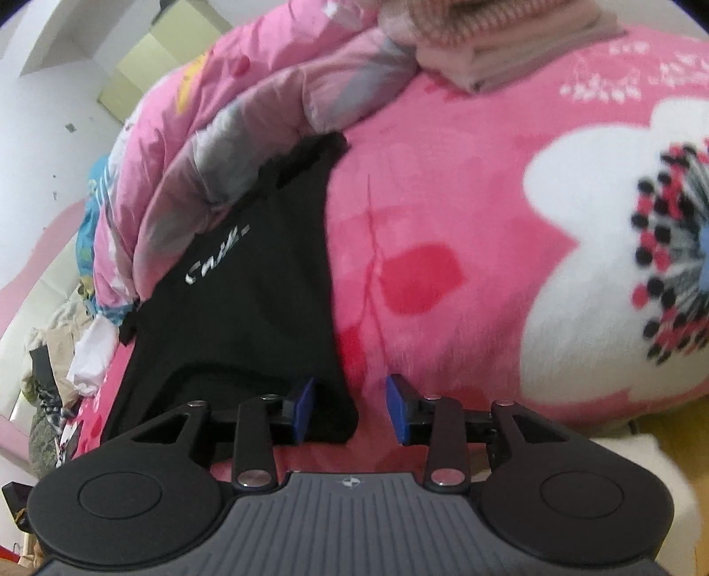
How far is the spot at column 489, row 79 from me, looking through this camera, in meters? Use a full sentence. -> From where the picture was taken, the spot at column 489, row 79 is about 0.266 m away.
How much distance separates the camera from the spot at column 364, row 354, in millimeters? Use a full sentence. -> The depth of the spot at column 364, row 354 is 166 mm.
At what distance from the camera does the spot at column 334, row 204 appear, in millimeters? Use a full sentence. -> In this image, the depth of the spot at column 334, row 204 is roughly 285 mm.
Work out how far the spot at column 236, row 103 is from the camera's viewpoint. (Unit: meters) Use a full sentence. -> Looking through the camera, the spot at column 236, row 103 is about 0.464 m away.
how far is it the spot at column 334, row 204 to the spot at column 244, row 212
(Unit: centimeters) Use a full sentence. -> The spot at column 244, row 212 lies at a distance from the spot at column 334, row 204 of about 27.6 cm.
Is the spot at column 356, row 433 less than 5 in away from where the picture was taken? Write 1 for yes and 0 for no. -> 0
